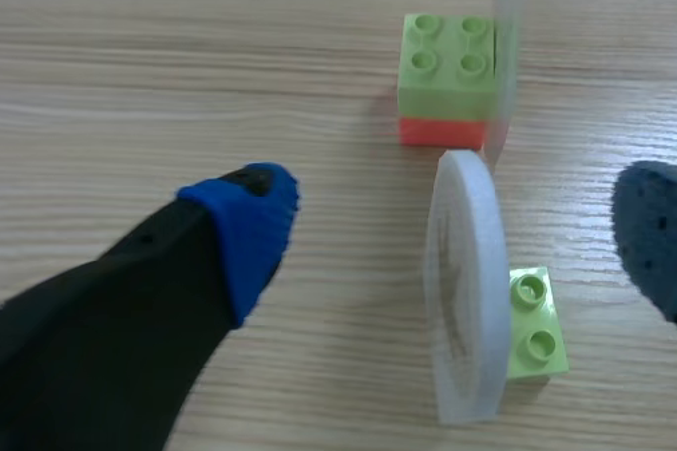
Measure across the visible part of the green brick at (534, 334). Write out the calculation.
Real span: about 3.1 cm
Endpoints: (530, 267), (538, 377)
Span in the image = sqrt((538 - 530)^2 + (377 - 267)^2) = 110 px
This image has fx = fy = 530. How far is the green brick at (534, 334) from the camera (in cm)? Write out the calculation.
Depth = focal length * real span / span in the image = 530 * 3.1 / 110 = 14.9 cm
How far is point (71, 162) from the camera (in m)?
0.208
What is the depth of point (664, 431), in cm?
16.2
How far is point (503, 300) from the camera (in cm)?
9.4
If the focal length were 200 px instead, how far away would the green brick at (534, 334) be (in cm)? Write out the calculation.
Depth = focal length * real span / span in the image = 200 * 3.1 / 110 = 5.6 cm
